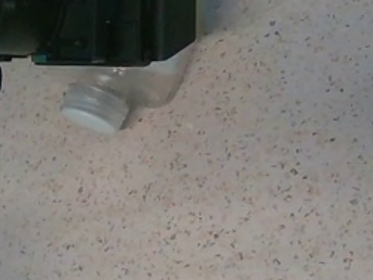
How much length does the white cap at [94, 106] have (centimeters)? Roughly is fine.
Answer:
About 4cm
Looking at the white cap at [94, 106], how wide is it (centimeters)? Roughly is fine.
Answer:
About 3cm
